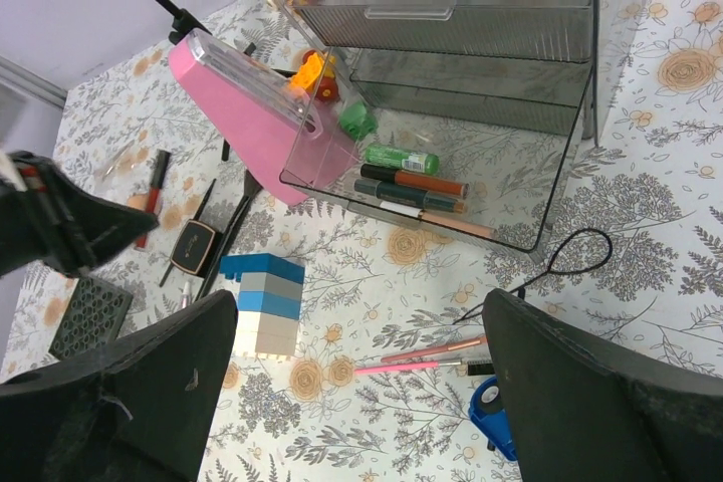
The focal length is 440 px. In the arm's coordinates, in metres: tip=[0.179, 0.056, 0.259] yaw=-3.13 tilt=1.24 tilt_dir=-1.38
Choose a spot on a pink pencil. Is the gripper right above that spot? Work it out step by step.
Pink pencil: at (403, 367)
Spot straight below the gripper: (503, 353)
Offset right in the image ≈ -0.089 m
Offset up in the image ≈ -0.008 m
Image right, in the arm's axes = (cos(yaw), sin(yaw)) = (cos(-3.13), sin(-3.13)) = (-1.000, -0.012)
Image up, in the arm's axes = (-sin(yaw), cos(yaw)) = (0.012, -1.000)
Move = offset right × image right + offset up × image up = -0.089 × (-1.000, -0.012) + (-0.008) × (0.012, -1.000) = (0.089, 0.009) m
New position = tip + move = (0.179, 0.056) + (0.089, 0.009) = (0.268, 0.065) m
Distance to move = √(0.089² + 0.009²) = 0.089 m
Lined up (within 0.02 m)? 0.089 ≥ 0.02, so no
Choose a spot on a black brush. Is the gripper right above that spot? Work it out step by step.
Black brush: at (225, 245)
Spot straight below the gripper: (503, 353)
Offset right in the image ≈ -0.319 m
Offset up in the image ≈ 0.143 m
Image right, in the arm's axes = (cos(yaw), sin(yaw)) = (cos(-3.13), sin(-3.13)) = (-1.000, -0.012)
Image up, in the arm's axes = (-sin(yaw), cos(yaw)) = (0.012, -1.000)
Move = offset right × image right + offset up × image up = -0.319 × (-1.000, -0.012) + 0.143 × (0.012, -1.000) = (0.321, -0.139) m
New position = tip + move = (0.179, 0.056) + (0.321, -0.139) = (0.500, -0.083) m
Distance to move = √(0.321² + (-0.139)²) = 0.350 m
Lined up (within 0.02 m)? 0.350 ≥ 0.02, so no
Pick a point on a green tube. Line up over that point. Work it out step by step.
Green tube: at (385, 156)
Spot straight below the gripper: (503, 353)
Offset right in the image ≈ -0.074 m
Offset up in the image ≈ 0.172 m
Image right, in the arm's axes = (cos(yaw), sin(yaw)) = (cos(-3.13), sin(-3.13)) = (-1.000, -0.012)
Image up, in the arm's axes = (-sin(yaw), cos(yaw)) = (0.012, -1.000)
Move = offset right × image right + offset up × image up = -0.074 × (-1.000, -0.012) + 0.172 × (0.012, -1.000) = (0.076, -0.171) m
New position = tip + move = (0.179, 0.056) + (0.076, -0.171) = (0.255, -0.115) m
Distance to move = √(0.076² + (-0.171)²) = 0.187 m
Lined up before moving (within 0.02 m)? 0.187 ≥ 0.02, so no
